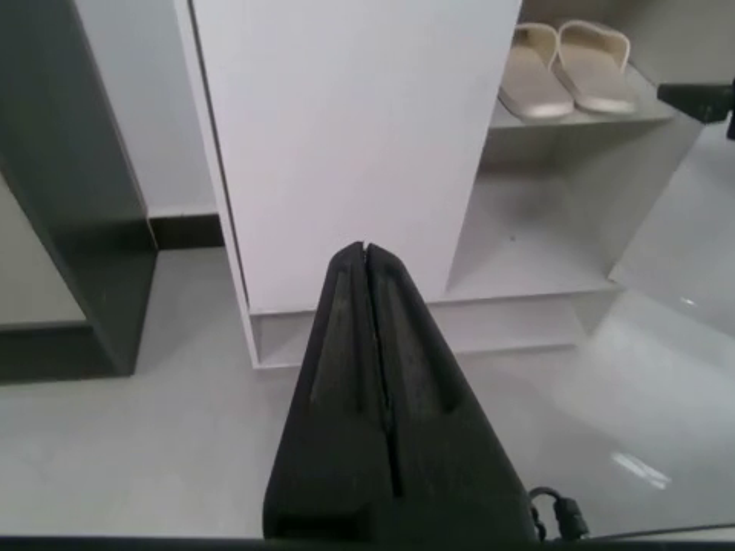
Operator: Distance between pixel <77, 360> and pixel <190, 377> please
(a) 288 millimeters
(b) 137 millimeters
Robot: (b) 137 millimeters
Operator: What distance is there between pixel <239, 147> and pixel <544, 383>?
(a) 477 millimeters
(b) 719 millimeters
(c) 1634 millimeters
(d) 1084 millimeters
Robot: (a) 477 millimeters
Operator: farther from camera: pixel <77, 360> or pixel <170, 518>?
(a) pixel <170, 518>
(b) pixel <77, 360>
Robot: (b) pixel <77, 360>
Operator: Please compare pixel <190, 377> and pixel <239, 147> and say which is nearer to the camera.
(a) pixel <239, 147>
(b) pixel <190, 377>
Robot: (a) pixel <239, 147>
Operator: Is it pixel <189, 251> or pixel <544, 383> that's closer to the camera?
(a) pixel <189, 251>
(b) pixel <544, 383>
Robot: (b) pixel <544, 383>
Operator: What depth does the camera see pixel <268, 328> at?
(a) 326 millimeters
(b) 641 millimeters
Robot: (b) 641 millimeters
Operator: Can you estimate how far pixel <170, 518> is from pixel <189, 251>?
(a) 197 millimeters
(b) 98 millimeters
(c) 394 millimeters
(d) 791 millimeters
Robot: (c) 394 millimeters
